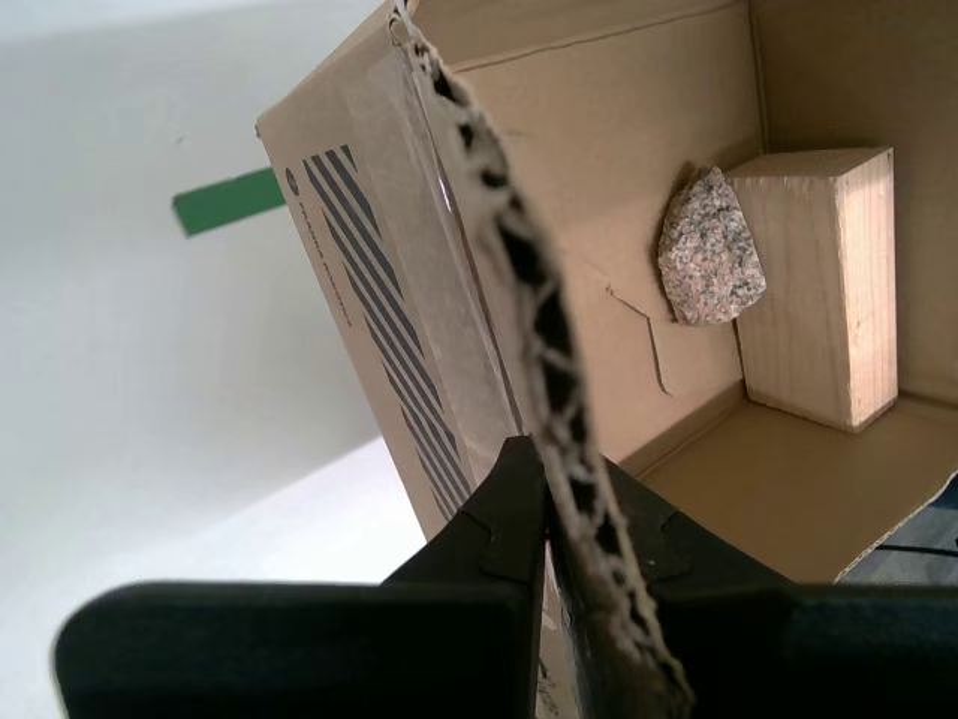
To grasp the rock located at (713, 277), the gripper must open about 4 centimetres.
